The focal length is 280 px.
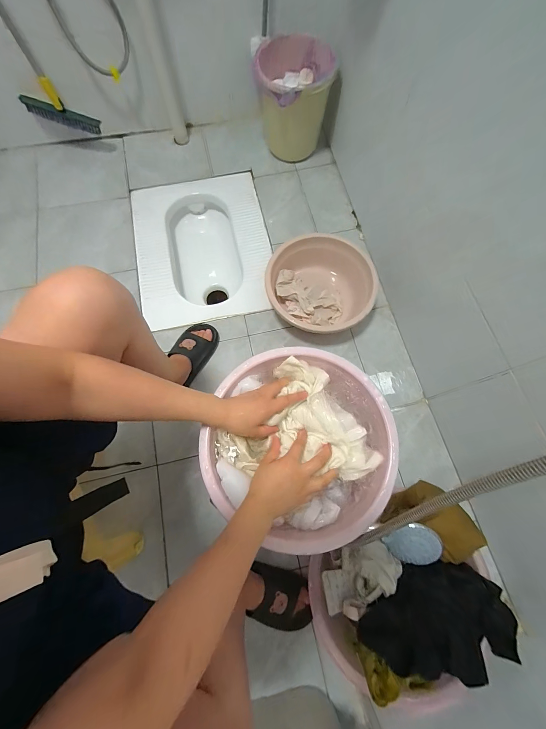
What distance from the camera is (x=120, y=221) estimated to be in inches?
37.39

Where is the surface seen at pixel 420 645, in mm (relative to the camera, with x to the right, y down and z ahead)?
(247, 469, 463)

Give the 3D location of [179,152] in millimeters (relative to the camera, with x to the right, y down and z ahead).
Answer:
(-360, -814, 1065)

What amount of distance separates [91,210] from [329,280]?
862 millimetres

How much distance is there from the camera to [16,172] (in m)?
0.998

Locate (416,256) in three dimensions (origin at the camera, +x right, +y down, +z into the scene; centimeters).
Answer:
(47.6, -35.8, 92.0)

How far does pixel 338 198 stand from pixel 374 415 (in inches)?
32.39

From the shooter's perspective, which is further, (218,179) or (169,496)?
(218,179)

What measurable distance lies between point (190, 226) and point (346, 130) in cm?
64.3

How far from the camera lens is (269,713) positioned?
0.547 m

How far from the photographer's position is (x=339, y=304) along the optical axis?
0.840 m

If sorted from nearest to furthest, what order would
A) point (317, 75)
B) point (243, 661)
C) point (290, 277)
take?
point (243, 661) < point (290, 277) < point (317, 75)

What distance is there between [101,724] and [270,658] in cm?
58.2

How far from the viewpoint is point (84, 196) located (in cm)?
98.0

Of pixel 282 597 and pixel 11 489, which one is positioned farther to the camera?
pixel 282 597

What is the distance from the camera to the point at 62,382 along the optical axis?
28.6 centimetres

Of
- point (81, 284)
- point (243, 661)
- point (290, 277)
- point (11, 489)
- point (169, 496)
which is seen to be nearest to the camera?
point (81, 284)

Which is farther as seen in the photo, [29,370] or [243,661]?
[243,661]

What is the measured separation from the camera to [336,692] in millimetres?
569

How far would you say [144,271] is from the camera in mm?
882

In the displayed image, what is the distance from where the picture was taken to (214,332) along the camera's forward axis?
0.811m

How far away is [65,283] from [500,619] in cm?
89.6

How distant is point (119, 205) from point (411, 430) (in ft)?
3.924
